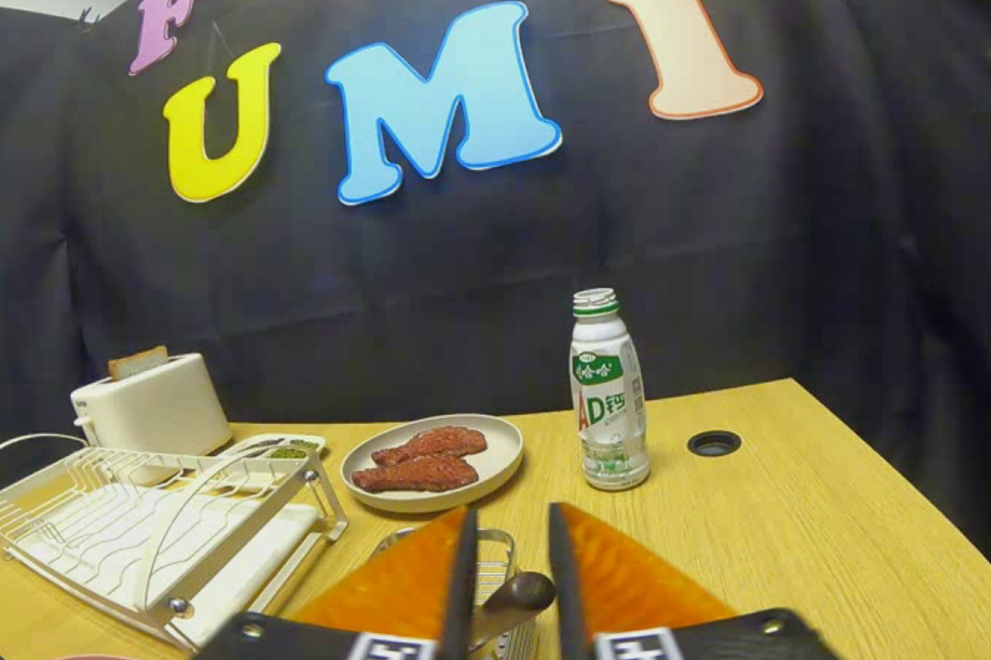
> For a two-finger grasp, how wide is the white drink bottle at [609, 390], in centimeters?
Roughly 6.1 cm
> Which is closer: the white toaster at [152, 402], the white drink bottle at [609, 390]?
The white drink bottle
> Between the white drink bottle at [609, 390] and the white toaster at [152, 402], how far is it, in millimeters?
Roughly 591 mm
